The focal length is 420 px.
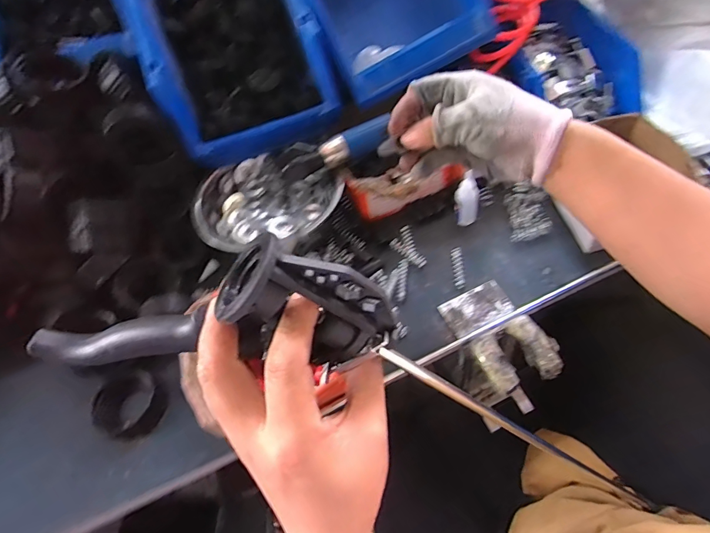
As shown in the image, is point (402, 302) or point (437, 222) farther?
point (437, 222)

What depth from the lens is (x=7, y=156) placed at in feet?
1.524

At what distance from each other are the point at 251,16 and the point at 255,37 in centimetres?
3.0

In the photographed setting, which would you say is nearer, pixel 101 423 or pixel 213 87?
pixel 101 423

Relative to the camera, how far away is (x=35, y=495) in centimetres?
45.7

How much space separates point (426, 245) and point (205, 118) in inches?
13.13

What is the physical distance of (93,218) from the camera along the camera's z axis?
0.495 meters

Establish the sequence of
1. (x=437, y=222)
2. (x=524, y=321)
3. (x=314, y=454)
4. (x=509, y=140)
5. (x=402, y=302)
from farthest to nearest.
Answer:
(x=437, y=222), (x=402, y=302), (x=524, y=321), (x=509, y=140), (x=314, y=454)

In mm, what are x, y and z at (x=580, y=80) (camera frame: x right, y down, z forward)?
(331, -272, 589)

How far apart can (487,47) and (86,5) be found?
0.567m

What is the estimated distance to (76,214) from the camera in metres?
0.489

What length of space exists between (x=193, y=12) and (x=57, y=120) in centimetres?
24.4

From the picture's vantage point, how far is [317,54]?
0.519 meters

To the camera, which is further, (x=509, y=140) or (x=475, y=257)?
(x=475, y=257)

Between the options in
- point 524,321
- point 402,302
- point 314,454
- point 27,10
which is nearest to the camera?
point 314,454

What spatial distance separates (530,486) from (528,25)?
0.627m

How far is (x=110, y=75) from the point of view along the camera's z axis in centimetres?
50.1

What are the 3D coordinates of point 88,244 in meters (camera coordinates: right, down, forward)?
(-0.288, -0.024, 0.493)

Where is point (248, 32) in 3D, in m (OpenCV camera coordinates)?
(-0.145, -0.326, 0.607)

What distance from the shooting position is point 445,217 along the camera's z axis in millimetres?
566

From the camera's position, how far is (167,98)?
0.505 meters

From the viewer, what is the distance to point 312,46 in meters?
0.514

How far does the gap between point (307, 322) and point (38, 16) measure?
2.269 feet
